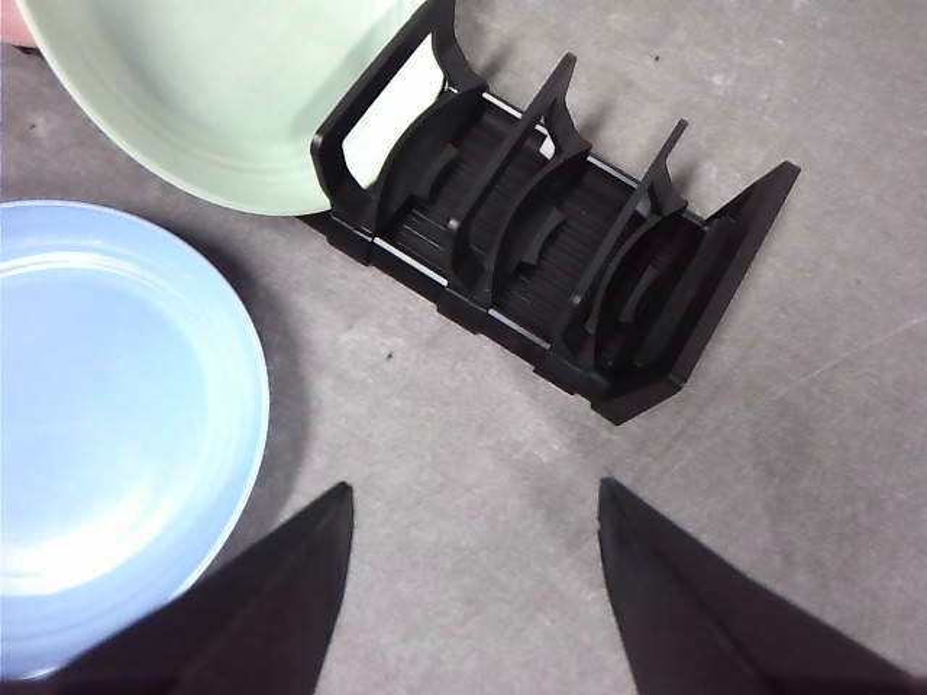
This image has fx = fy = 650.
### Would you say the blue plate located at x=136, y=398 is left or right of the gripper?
Pretty sure it's left.

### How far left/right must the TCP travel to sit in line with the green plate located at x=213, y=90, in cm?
Maybe 11.4 cm left.

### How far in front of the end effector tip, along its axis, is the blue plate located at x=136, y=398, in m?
0.162 m from the fingertips.

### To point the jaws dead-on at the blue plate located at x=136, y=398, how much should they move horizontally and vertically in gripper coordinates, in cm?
It's 15.2 cm left and 5.7 cm down in the gripper's frame.

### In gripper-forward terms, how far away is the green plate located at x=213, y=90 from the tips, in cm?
20.3 cm or so.

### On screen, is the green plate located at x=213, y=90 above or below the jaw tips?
The green plate located at x=213, y=90 appears above the jaw tips in the 2D image.

